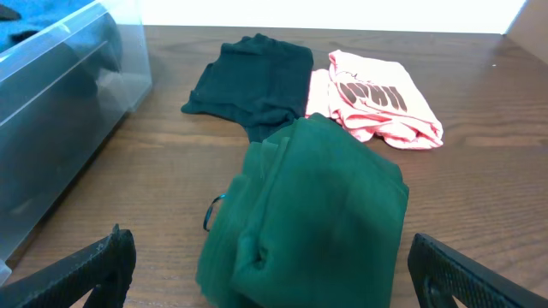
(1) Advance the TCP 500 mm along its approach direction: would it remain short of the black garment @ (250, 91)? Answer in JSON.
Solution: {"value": false}
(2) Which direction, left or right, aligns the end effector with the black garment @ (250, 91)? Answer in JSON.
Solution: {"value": "left"}
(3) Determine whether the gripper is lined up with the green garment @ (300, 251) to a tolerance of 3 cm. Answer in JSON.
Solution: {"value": false}
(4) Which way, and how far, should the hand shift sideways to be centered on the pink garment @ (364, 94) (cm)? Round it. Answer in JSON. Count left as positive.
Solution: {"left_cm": -11}
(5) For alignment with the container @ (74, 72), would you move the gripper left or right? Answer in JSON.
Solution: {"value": "left"}
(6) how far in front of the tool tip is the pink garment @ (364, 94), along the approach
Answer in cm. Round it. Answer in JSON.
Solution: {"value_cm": 25}
